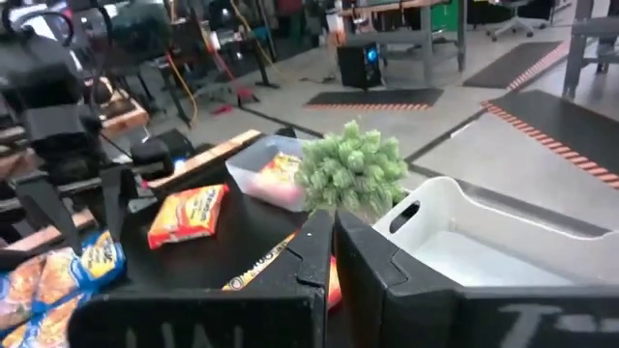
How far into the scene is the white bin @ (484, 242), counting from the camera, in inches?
I'd say 14.3 inches.
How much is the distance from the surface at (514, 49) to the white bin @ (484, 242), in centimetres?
It's about 399.5 centimetres.
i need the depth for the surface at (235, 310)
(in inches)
1.3 inches or so.
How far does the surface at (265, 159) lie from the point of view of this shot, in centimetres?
The depth is 64.5 centimetres.
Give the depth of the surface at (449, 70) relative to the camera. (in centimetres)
Approximately 342.8 centimetres.
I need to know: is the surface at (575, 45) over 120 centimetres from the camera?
Yep
